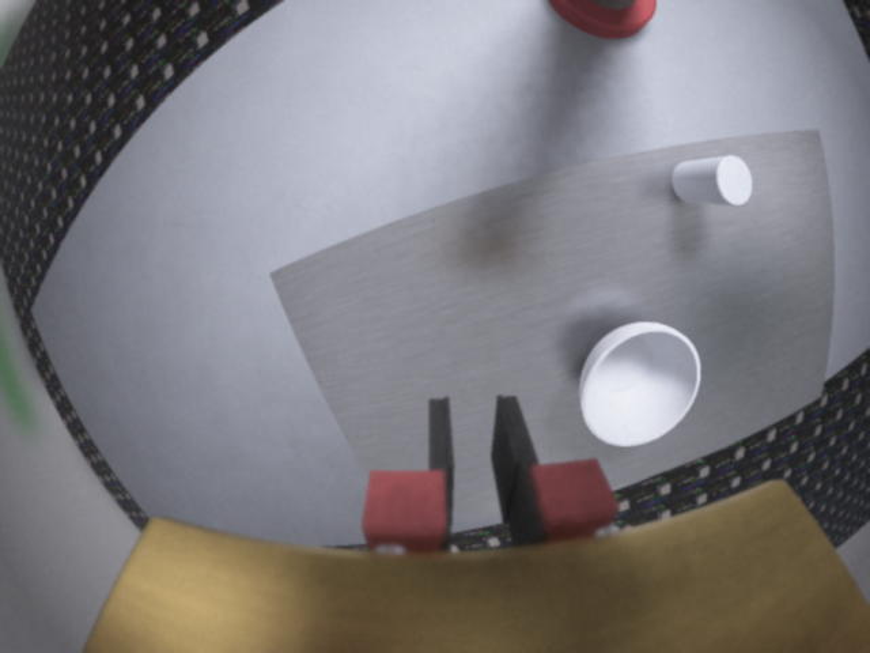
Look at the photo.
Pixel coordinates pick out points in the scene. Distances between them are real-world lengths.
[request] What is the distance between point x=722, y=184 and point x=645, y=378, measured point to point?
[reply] 17 centimetres
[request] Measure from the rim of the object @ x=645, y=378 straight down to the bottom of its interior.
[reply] 5 centimetres
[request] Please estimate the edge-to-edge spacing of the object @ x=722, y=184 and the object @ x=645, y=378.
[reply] 9 centimetres
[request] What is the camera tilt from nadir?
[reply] 21 degrees
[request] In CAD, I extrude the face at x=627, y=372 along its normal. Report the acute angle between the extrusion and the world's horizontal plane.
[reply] 90 degrees
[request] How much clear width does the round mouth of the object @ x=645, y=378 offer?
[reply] 9 centimetres
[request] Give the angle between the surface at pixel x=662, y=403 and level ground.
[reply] 68 degrees
